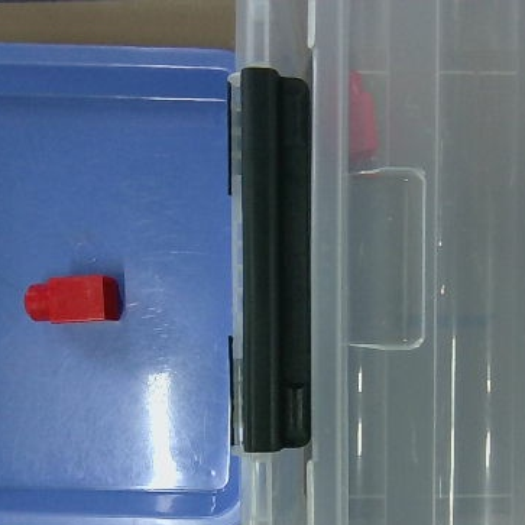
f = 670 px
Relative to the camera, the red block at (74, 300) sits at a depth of 45.6 centimetres.
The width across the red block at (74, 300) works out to 3.3 centimetres.
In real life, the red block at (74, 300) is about 6.3 centimetres long.
